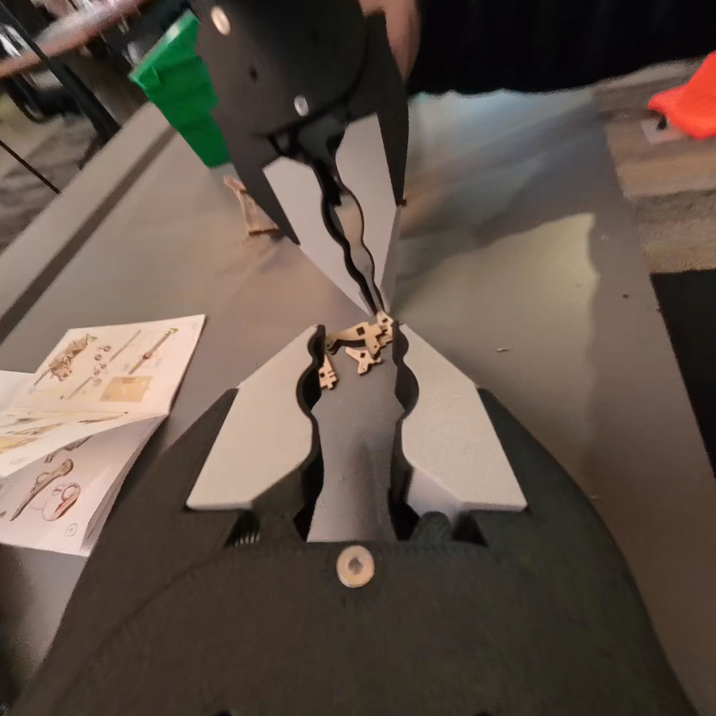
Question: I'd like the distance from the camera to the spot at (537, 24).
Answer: approximately 7.1 in

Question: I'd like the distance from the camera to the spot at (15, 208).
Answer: approximately 105.1 in

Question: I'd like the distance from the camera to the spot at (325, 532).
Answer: approximately 6.1 in

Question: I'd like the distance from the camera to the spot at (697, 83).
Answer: approximately 42.5 in

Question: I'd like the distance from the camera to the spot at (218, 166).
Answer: approximately 15.7 in

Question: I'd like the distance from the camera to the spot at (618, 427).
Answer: approximately 5.6 in

